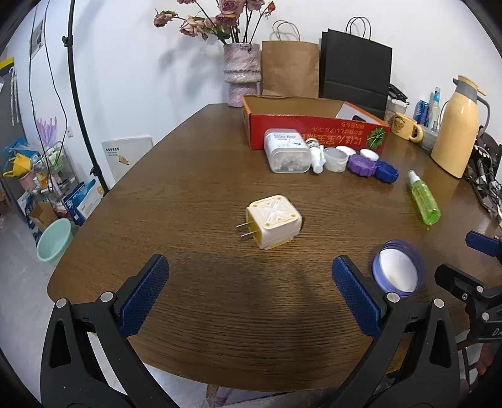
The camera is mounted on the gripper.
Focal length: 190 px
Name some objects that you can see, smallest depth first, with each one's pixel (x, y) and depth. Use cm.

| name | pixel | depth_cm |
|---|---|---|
| blue jar lid | [397, 268] | 15.4 |
| white charger plug | [273, 222] | 17.3 |
| blue jar lid | [384, 172] | 26.8 |
| clear plastic container | [286, 151] | 26.9 |
| purple plastic lid | [361, 165] | 28.1 |
| red cardboard box | [333, 123] | 32.2 |
| black paper bag | [355, 69] | 46.8 |
| flower vase | [242, 66] | 51.3 |
| brown paper bag | [290, 68] | 54.8 |

